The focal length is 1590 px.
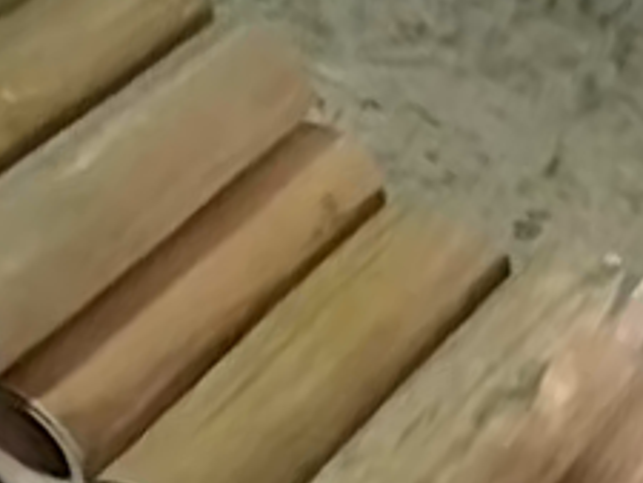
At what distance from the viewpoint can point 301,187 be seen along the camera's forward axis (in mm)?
587

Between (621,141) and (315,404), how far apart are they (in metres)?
0.399

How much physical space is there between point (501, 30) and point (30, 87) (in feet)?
1.474

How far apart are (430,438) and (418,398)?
0.059 ft

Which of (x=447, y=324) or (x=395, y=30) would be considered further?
(x=395, y=30)

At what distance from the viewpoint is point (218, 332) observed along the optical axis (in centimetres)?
54.9

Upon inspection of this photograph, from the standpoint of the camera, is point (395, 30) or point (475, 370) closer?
point (475, 370)

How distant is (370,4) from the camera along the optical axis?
0.944m

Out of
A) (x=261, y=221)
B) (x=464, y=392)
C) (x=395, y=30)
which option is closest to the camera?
(x=464, y=392)

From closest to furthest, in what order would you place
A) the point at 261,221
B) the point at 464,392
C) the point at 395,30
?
the point at 464,392 < the point at 261,221 < the point at 395,30

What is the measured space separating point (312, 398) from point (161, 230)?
0.077 metres

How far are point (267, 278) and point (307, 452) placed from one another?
3.07 inches

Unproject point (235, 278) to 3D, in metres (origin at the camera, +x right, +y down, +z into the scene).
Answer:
(-0.030, 0.013, 0.559)

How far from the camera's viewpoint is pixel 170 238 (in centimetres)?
54.6

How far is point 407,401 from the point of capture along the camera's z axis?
51.8 cm

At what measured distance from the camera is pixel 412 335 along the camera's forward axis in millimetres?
555

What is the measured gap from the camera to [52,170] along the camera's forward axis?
51.1 centimetres

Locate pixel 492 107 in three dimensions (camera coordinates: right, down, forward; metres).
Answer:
(0.093, -0.074, 0.885)

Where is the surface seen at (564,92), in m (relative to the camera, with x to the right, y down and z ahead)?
(0.134, -0.083, 0.899)

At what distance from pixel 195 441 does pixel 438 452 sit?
76mm

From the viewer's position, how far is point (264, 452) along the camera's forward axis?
0.508m

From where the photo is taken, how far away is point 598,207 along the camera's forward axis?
2.740ft
